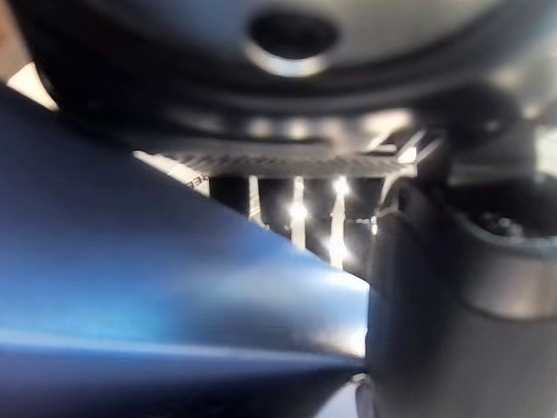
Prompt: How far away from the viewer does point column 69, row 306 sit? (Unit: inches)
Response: 1.5 inches

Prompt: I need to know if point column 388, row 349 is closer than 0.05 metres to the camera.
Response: no

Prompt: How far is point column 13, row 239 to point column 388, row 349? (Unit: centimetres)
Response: 6.7 centimetres

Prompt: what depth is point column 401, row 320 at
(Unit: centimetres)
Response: 5.7 centimetres

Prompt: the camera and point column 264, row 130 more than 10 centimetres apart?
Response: no

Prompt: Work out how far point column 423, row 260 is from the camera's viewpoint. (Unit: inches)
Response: 2.0 inches

